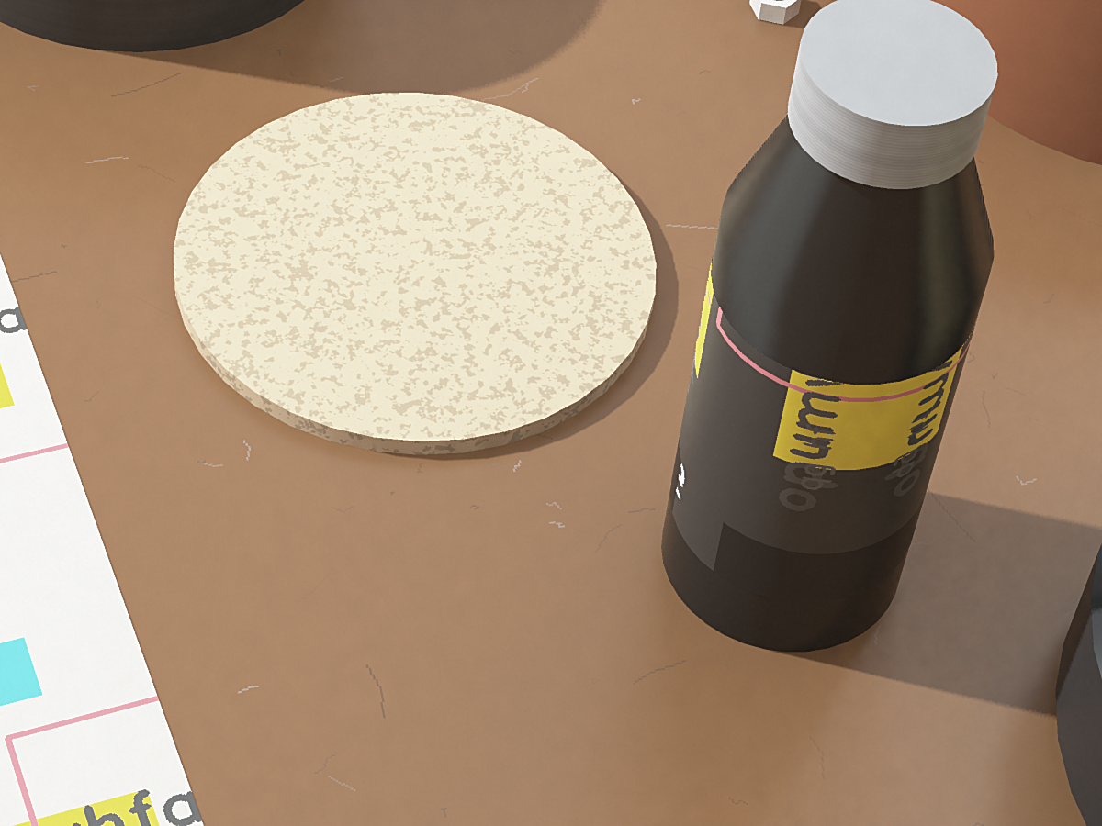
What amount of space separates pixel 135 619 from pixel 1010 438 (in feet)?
0.562

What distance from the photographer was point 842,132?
40.5cm

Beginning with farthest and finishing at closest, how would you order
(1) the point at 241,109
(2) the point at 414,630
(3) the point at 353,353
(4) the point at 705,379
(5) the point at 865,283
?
1. (1) the point at 241,109
2. (3) the point at 353,353
3. (2) the point at 414,630
4. (4) the point at 705,379
5. (5) the point at 865,283

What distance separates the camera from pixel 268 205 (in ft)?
1.788

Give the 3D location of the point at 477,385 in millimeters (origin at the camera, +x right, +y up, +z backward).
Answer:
(-14, 5, -518)

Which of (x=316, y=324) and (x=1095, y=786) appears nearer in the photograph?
(x=1095, y=786)

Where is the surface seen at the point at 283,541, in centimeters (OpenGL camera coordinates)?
(-4.9, -2.3, -49.5)

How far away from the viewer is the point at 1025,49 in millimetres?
568

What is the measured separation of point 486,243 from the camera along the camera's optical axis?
0.543m

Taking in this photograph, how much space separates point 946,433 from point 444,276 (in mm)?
103

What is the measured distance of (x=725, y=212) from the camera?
0.437 m

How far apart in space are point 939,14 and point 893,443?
73mm

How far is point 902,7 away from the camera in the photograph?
1.371ft

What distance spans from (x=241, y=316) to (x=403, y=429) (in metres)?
0.042

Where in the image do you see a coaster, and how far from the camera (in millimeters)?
[414, 273], 536 millimeters

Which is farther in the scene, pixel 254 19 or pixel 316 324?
pixel 254 19

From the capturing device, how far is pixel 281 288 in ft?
1.740

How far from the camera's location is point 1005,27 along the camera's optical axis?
0.569 metres
